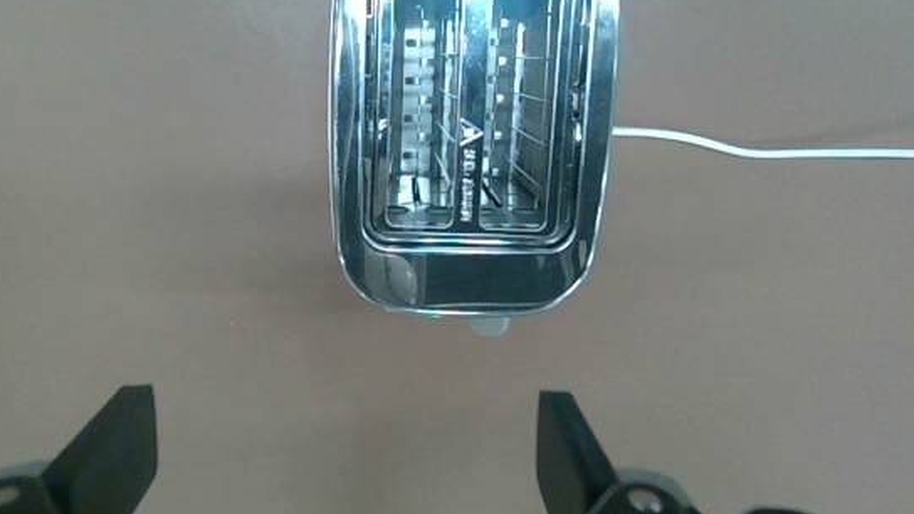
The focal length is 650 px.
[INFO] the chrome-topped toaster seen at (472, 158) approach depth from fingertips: 20.1 centimeters.
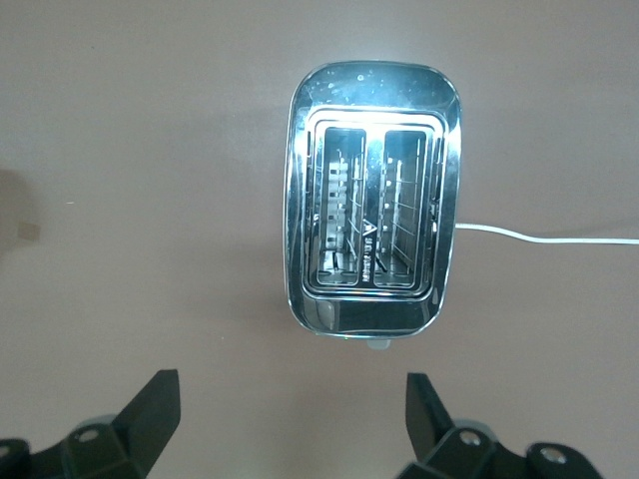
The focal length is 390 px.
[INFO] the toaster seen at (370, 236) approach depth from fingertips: 19.0 centimeters.
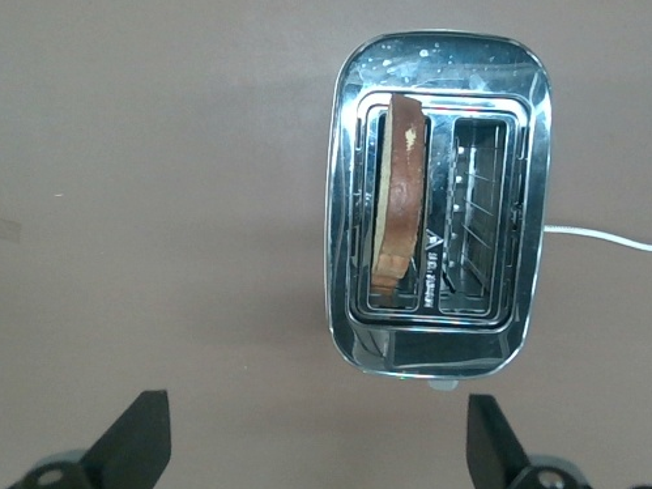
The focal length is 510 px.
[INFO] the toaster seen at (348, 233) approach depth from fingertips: 20.0 centimeters.
